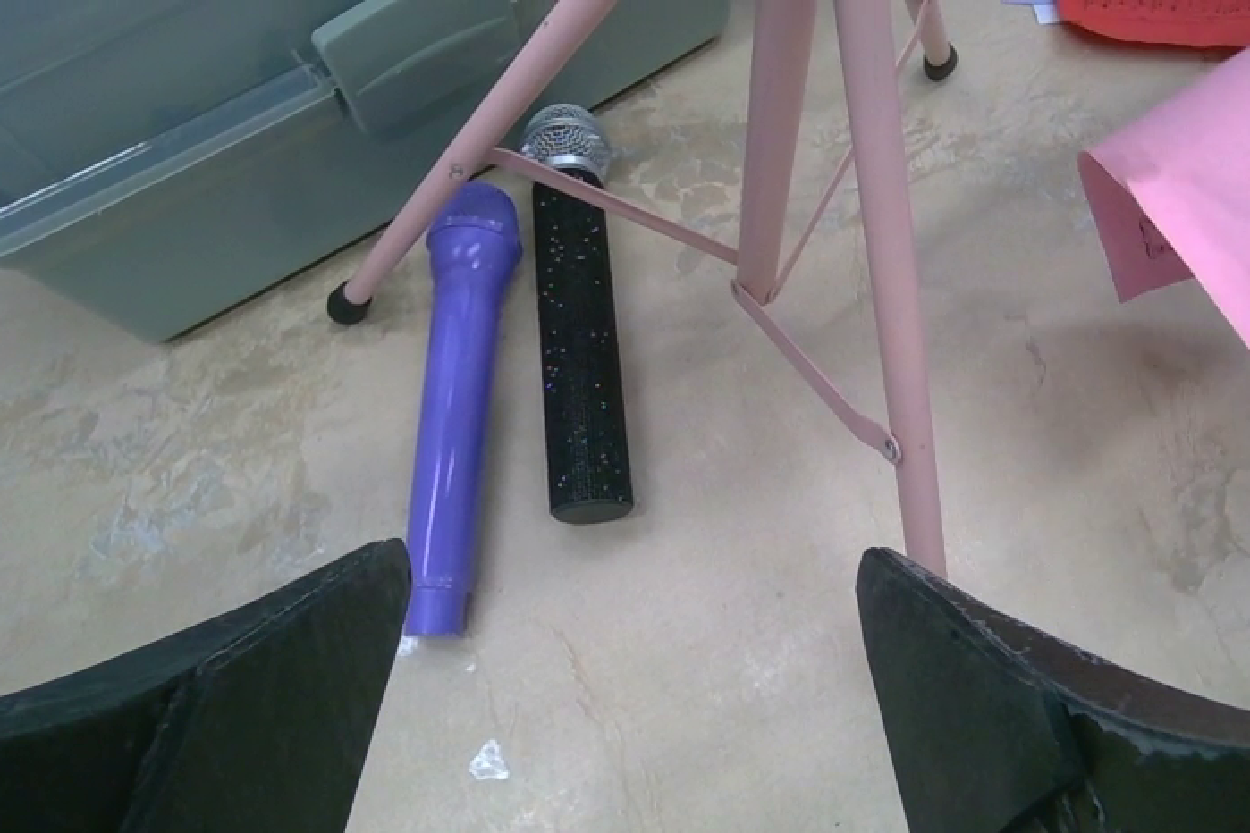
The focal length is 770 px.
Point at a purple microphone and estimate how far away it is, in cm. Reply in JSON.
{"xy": [472, 233], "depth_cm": 39.1}
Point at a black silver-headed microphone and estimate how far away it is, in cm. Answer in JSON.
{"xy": [567, 147], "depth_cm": 41.1}
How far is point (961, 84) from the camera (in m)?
0.477
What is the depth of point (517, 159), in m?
0.323
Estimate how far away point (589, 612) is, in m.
0.360
